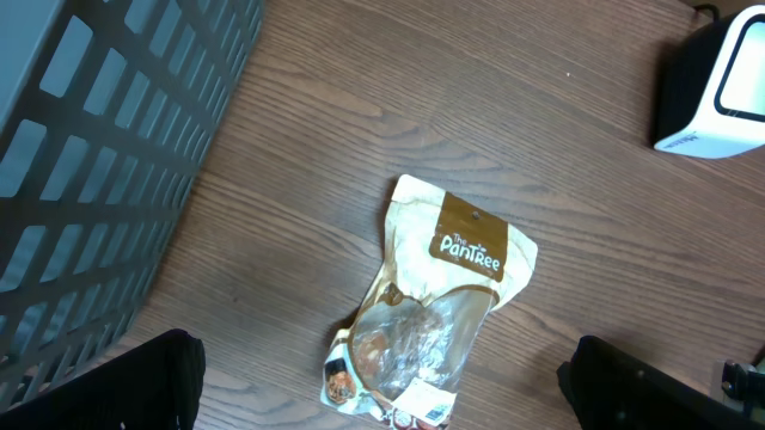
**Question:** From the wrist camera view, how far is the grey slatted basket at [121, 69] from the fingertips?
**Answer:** approx. 6.3 inches

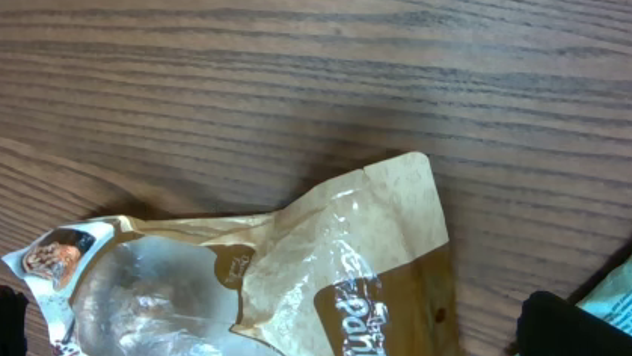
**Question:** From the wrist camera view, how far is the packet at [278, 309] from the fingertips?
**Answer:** approx. 5.0 inches

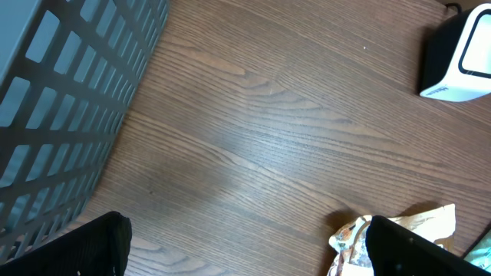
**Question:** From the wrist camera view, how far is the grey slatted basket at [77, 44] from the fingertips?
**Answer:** approx. 6.2 inches

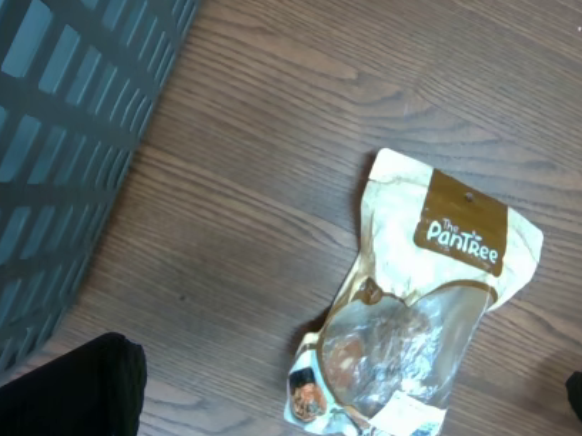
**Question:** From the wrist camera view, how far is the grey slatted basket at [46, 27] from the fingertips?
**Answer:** approx. 6.3 inches

